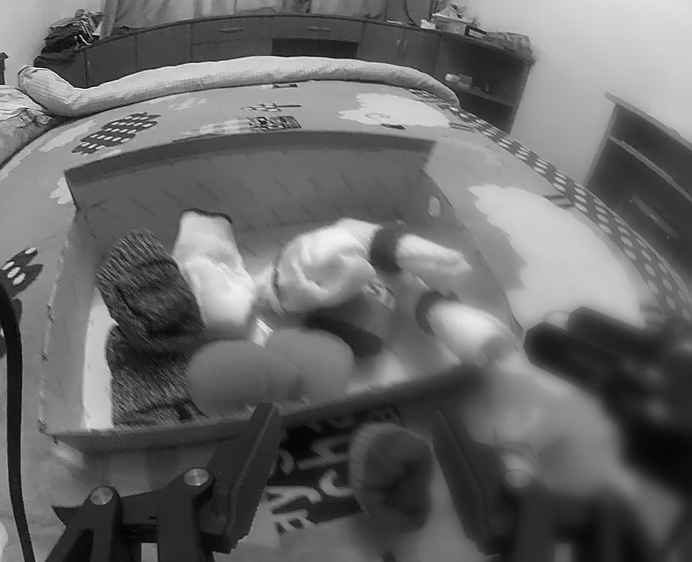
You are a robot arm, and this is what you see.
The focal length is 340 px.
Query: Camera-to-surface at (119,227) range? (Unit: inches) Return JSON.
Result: {"answer_in": 8.6}
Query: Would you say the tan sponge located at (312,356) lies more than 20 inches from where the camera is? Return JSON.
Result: {"answer": false}
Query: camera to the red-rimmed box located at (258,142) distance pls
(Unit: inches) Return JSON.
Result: {"answer_in": 8.3}
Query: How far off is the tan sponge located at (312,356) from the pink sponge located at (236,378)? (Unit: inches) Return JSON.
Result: {"answer_in": 1.7}
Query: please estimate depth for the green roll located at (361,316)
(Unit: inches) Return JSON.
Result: {"answer_in": 7.5}
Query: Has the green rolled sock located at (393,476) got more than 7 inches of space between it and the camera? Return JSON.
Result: {"answer": false}
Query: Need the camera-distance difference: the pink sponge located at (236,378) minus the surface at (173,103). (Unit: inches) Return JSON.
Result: {"answer_in": -24.0}
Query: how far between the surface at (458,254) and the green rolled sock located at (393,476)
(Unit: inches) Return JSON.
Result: {"answer_in": 4.7}
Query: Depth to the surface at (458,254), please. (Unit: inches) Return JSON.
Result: {"answer_in": 7.0}
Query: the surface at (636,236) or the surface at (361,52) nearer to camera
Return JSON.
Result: {"answer": "surface at (636,236)"}
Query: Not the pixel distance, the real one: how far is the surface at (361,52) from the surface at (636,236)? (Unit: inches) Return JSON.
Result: {"answer_in": 86.0}
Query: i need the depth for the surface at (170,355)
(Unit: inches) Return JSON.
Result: {"answer_in": 6.0}
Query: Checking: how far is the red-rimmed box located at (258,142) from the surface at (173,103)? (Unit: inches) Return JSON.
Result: {"answer_in": 31.1}
